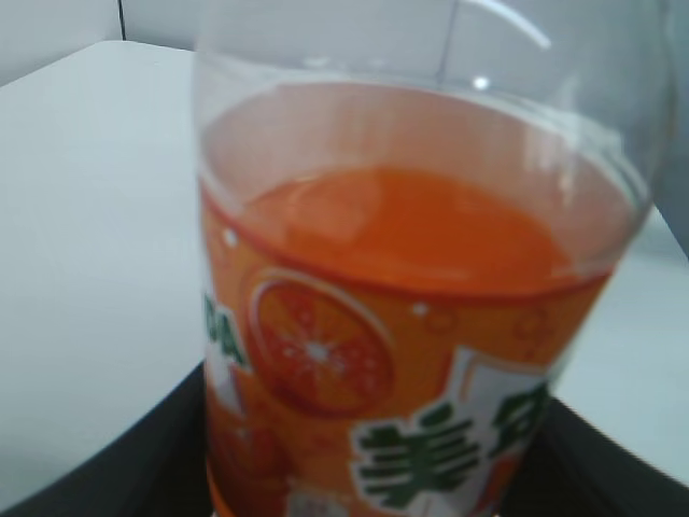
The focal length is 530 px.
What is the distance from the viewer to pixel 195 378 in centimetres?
10.6

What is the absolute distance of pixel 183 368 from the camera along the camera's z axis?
244 mm

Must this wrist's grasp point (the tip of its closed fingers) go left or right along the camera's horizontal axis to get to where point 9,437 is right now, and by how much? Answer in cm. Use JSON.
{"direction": "left", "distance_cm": 13.4}

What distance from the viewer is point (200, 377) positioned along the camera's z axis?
106 millimetres

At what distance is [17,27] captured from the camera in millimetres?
521

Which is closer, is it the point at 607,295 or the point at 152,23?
the point at 607,295

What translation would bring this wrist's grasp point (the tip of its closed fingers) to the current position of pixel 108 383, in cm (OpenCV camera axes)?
(-10.6, 2.7, 11.4)

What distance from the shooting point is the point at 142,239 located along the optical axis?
1.057ft

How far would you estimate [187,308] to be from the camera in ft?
0.906

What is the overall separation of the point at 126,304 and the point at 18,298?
53 millimetres

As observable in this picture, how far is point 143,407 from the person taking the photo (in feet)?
0.740

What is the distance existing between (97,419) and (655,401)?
250mm

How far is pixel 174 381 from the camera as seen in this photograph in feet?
0.780

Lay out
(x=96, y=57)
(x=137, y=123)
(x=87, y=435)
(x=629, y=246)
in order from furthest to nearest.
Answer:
(x=96, y=57), (x=137, y=123), (x=629, y=246), (x=87, y=435)

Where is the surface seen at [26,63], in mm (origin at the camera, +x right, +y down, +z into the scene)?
(-322, -180, 541)

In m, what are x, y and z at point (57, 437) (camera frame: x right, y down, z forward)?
(-0.113, 0.077, 0.210)

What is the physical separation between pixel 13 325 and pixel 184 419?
8.34 inches

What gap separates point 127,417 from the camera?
221mm

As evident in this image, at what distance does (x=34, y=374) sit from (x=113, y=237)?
0.347ft

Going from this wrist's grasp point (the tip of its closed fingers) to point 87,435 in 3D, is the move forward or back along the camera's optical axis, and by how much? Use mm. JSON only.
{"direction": "forward", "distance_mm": 92}

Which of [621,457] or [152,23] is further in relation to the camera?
[152,23]

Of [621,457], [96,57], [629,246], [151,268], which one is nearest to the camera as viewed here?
[621,457]

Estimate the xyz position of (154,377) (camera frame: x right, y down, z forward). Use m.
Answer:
(-0.085, 0.061, 0.238)

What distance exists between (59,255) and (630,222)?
0.388 meters

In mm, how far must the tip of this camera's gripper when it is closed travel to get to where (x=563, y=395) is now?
168

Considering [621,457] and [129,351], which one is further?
[129,351]

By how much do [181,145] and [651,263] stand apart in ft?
1.160
